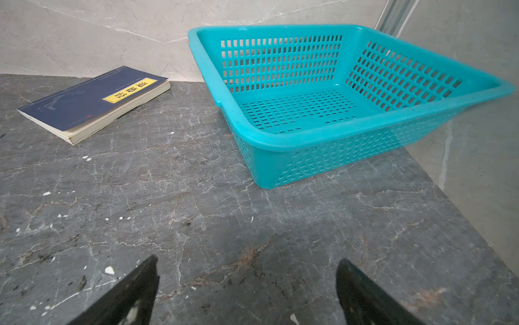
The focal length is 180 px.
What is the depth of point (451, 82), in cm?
25.7
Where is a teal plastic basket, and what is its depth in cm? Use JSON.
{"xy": [327, 95], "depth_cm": 38.5}
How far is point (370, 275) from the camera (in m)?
0.17
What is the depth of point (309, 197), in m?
0.22
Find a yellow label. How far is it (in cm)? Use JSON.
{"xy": [146, 81], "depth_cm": 34.3}
